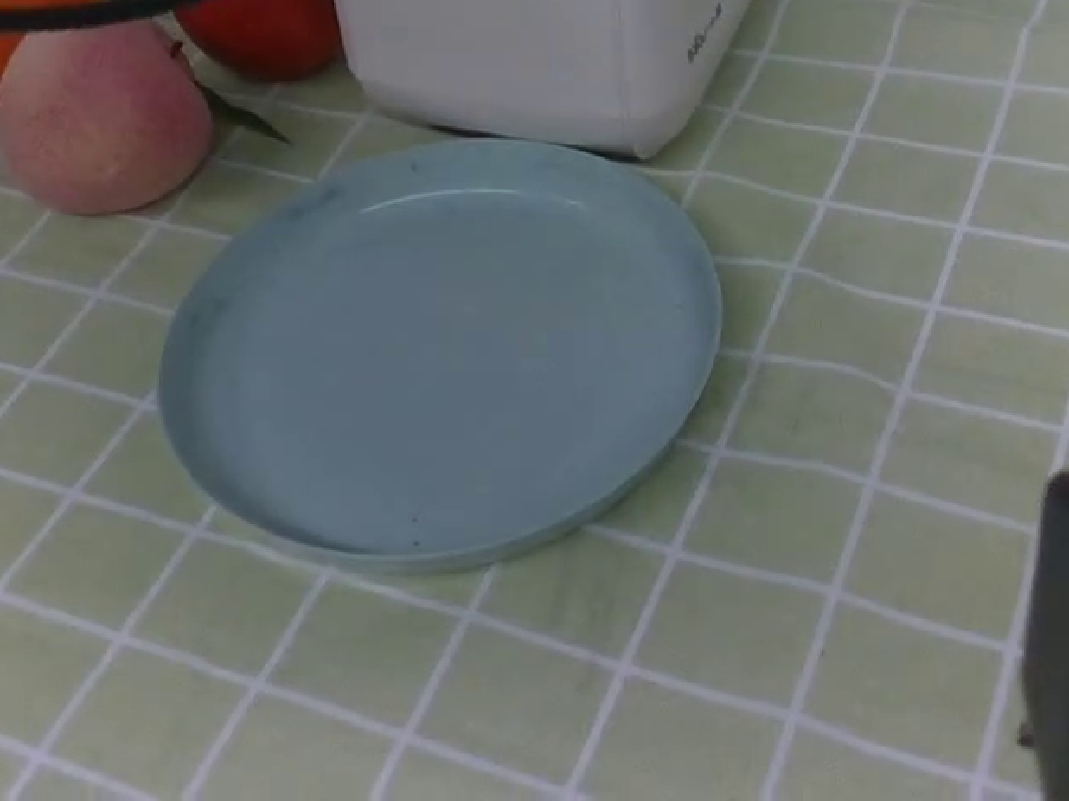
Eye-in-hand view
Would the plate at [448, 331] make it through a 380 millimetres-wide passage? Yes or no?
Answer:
yes
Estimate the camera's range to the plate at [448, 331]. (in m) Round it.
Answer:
0.53 metres
